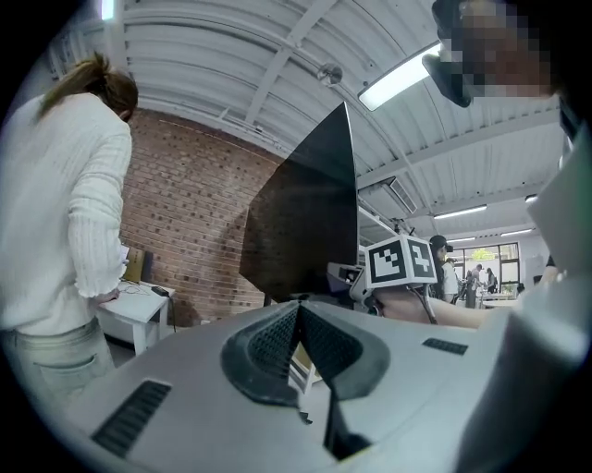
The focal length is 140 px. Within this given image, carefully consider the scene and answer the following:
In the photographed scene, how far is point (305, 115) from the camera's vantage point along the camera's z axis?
140.2 cm

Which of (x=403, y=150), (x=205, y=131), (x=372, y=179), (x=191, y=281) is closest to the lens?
(x=191, y=281)

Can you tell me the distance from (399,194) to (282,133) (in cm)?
212.5

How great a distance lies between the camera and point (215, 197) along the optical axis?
49.74 inches

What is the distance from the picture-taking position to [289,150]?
1597mm

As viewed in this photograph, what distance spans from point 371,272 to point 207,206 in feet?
4.77

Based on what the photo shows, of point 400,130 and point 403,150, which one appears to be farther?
point 403,150

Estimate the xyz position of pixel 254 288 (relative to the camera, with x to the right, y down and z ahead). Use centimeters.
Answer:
(-42.9, 56.5, 136.5)

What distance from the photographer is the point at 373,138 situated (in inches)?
58.90

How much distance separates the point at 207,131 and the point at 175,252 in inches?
54.38

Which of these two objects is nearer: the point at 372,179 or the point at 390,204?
the point at 372,179

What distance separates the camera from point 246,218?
1.41 metres

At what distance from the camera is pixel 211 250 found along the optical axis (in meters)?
1.19

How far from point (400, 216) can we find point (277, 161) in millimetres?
2870

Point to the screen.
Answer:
(304, 217)

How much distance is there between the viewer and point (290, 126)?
157.7cm

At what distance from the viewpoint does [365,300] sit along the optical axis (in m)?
0.18

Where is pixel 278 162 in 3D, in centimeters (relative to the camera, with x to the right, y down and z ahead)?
(-22.6, -95.5, 170.4)
